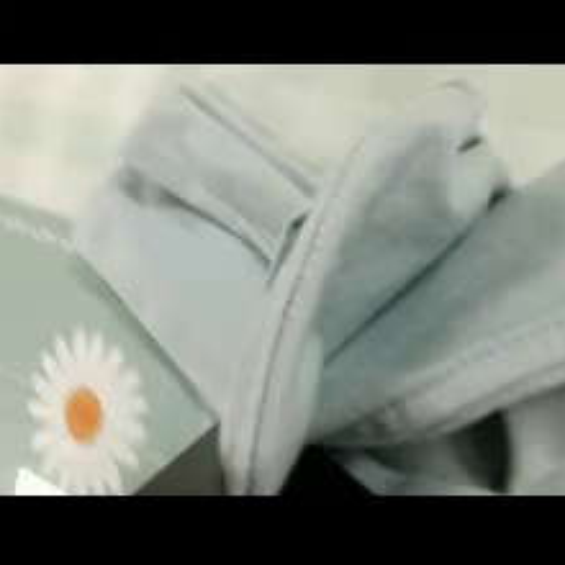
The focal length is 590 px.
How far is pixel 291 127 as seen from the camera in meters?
0.375

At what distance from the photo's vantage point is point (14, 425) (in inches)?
17.36

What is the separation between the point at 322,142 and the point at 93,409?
0.802ft

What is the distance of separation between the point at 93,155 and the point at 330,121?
185mm

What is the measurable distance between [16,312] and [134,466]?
15.7cm

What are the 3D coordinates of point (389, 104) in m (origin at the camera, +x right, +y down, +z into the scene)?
(0.061, -0.103, 0.351)

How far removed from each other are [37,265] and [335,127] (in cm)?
25.0

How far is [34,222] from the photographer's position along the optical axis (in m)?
0.455

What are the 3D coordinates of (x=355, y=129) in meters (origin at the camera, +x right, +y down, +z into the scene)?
(0.043, -0.090, 0.356)

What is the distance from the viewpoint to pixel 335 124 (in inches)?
14.29

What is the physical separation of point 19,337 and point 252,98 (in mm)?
254

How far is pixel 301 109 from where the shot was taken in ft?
1.232

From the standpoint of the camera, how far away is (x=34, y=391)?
0.438 m

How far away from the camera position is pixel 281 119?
0.380 m

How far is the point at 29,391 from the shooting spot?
439 mm

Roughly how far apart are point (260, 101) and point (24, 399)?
283 millimetres

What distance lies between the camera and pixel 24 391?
1.448ft

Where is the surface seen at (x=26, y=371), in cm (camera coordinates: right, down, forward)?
(-19.8, 6.8, 44.2)
